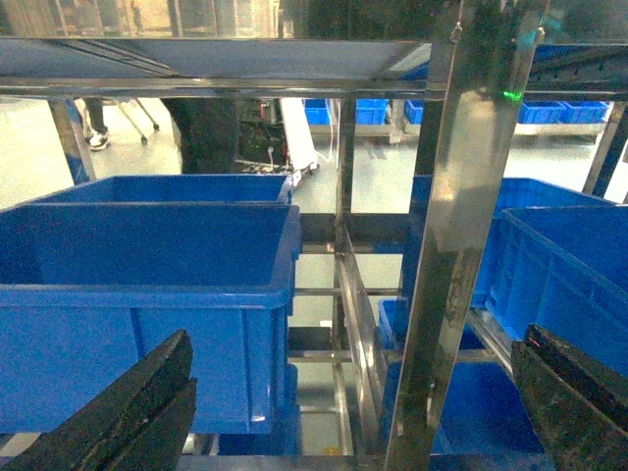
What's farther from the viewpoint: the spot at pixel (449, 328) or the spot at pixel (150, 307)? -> spot at pixel (150, 307)
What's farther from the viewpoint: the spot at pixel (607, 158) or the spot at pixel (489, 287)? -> spot at pixel (607, 158)
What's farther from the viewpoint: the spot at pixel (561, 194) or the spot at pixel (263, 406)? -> spot at pixel (561, 194)
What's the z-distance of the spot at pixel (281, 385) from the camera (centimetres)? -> 41.9
